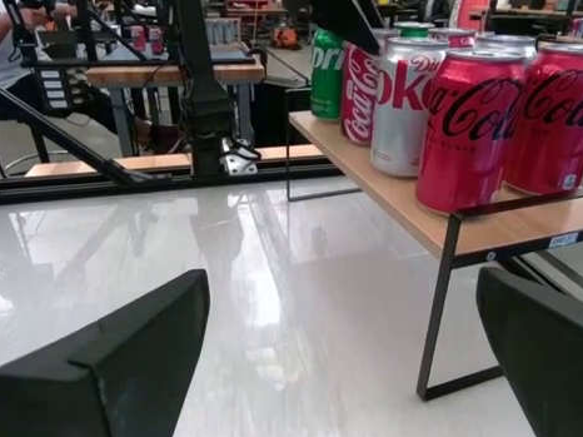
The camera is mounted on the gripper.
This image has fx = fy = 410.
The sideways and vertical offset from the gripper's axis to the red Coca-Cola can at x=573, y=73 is 19cm to the right and 6cm up.
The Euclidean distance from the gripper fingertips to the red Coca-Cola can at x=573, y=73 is 31cm.
